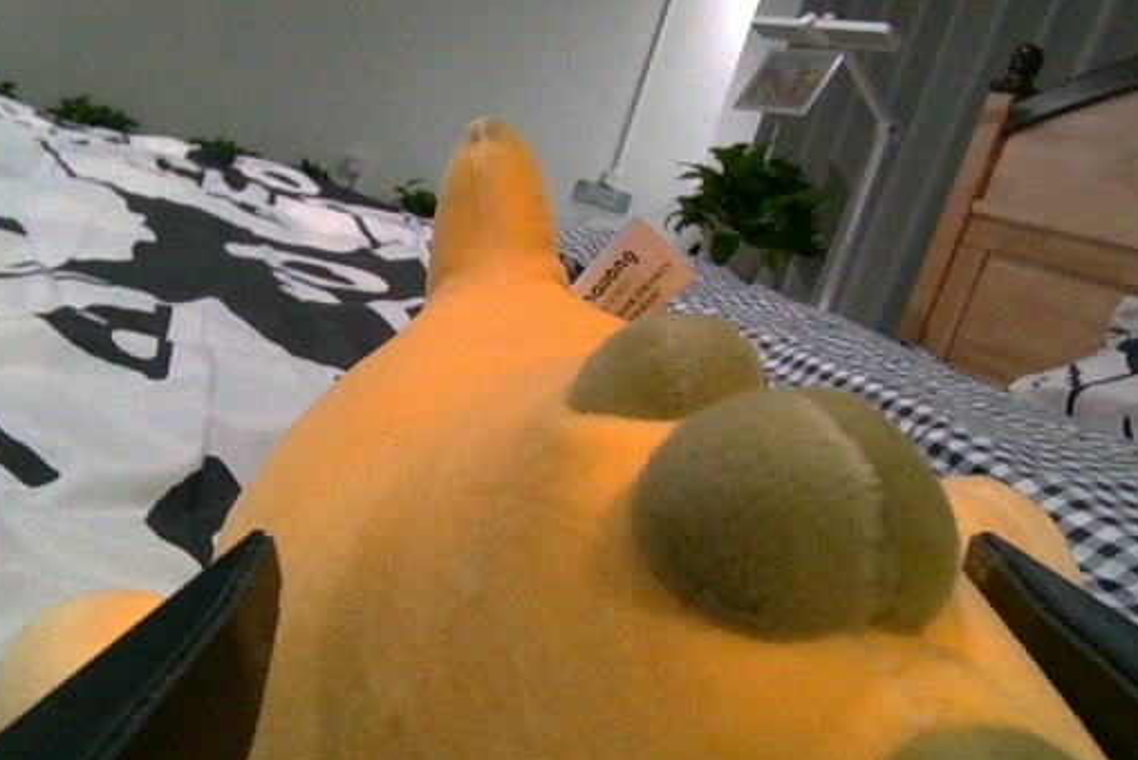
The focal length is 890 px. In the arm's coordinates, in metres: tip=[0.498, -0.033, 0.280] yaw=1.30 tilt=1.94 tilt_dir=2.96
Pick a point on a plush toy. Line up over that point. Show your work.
Plush toy: at (500, 581)
Spot straight below the gripper: (612, 565)
Offset right in the picture ~ -0.013 m
Offset up in the picture ~ -0.017 m
Picture right, in the arm's axes = (cos(yaw), sin(yaw)) = (cos(1.30), sin(1.30)) = (0.267, 0.964)
Picture up, in the arm's axes = (-sin(yaw), cos(yaw)) = (-0.964, 0.267)
Move = offset right * picture right + offset up * picture up = -0.013 * (0.267, 0.964) + (-0.017) * (-0.964, 0.267) = (0.013, -0.017) m
New position = tip + move = (0.498, -0.033) + (0.013, -0.017) = (0.511, -0.050) m
Distance to move = sqrt(0.013**2 + (-0.017)**2) = 0.021 m
Lined up before moving (within 0.02 m)? 0.021 >= 0.02, so no
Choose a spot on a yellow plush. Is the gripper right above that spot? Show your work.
Yellow plush: at (453, 494)
Spot straight below the gripper: (612, 565)
Offset right in the picture ~ -0.020 m
Offset up in the picture ~ -0.002 m
Picture right, in the arm's axes = (cos(yaw), sin(yaw)) = (cos(1.30), sin(1.30)) = (0.267, 0.964)
Picture up, in the arm's axes = (-sin(yaw), cos(yaw)) = (-0.964, 0.267)
Move = offset right * picture right + offset up * picture up = -0.020 * (0.267, 0.964) + (-0.002) * (-0.964, 0.267) = (-0.003, -0.020) m
New position = tip + move = (0.498, -0.033) + (-0.003, -0.020) = (0.495, -0.053) m
Distance to move = sqrt((-0.003)**2 + (-0.020)**2) = 0.02022 m
Lined up (within 0.02 m)? 0.02022 >= 0.02, so no
